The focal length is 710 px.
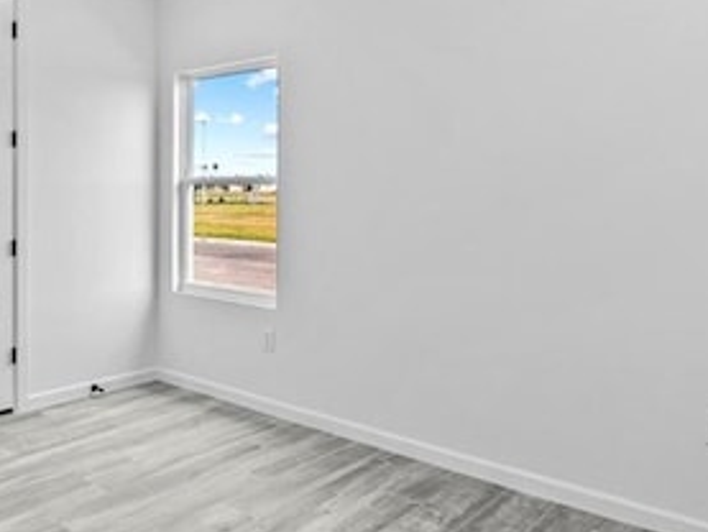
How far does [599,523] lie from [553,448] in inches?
12.5

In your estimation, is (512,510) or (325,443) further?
(325,443)

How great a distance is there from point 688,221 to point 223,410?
2.67 meters

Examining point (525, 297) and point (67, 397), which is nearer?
point (525, 297)

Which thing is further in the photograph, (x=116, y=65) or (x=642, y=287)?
(x=116, y=65)

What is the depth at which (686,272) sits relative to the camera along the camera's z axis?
3.12 meters

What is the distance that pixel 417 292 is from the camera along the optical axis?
3778mm

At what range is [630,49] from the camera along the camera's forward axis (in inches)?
123

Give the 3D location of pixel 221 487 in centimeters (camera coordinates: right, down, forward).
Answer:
(-63, 100, 330)

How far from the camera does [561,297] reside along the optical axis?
3.39 m

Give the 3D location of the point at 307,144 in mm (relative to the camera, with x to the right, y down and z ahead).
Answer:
(-284, -711, 4105)

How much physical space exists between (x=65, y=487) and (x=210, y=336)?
165cm

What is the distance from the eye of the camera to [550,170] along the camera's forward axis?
335 cm

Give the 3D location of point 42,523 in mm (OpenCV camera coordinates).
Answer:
(-1271, 1044, 2802)

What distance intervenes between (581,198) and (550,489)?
1277mm

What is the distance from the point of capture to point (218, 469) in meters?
3.50

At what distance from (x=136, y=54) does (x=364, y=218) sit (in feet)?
6.70

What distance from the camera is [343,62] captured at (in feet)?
12.8

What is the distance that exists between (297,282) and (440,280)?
2.98 feet

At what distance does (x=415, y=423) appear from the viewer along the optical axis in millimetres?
3855

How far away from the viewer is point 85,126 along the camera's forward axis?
169 inches
